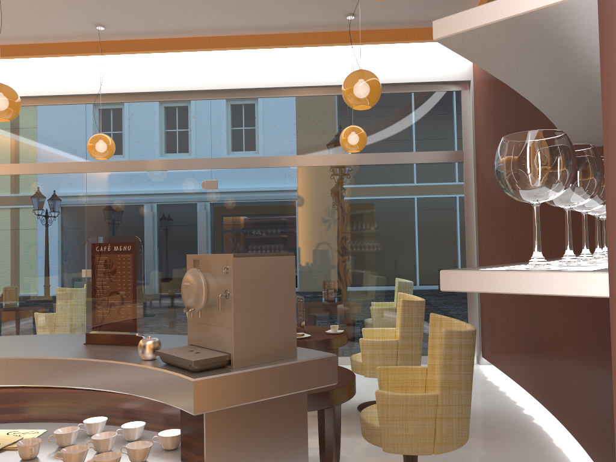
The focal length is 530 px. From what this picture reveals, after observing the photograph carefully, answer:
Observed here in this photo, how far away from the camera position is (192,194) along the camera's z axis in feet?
22.4

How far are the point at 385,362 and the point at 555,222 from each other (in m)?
1.74

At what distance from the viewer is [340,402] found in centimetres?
296

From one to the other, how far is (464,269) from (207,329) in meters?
1.00

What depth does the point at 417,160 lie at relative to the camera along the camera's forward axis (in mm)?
6679

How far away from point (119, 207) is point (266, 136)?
2.11 m

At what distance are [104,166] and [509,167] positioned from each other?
6.75 metres

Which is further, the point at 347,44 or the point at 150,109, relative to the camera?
the point at 150,109

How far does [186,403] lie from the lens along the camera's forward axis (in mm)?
1491

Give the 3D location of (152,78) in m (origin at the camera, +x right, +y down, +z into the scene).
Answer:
(-1.98, -1.95, 6.81)

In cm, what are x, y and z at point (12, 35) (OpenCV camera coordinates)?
(-342, -227, 618)

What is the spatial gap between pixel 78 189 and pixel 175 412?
5.78 m

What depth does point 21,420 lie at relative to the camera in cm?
200

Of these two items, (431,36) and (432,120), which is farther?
(432,120)

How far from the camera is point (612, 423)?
2866 millimetres

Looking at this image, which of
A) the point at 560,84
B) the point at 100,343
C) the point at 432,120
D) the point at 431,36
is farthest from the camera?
the point at 432,120

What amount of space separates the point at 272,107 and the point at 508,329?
3.84 metres

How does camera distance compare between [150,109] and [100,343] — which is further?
[150,109]

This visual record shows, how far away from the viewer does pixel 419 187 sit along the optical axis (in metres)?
6.68

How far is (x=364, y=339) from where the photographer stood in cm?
453

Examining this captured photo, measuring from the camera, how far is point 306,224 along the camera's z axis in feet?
22.1

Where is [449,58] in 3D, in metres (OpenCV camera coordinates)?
(1.76, -2.14, 6.62)

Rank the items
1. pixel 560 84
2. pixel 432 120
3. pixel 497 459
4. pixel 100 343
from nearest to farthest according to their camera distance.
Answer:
pixel 560 84 → pixel 100 343 → pixel 497 459 → pixel 432 120
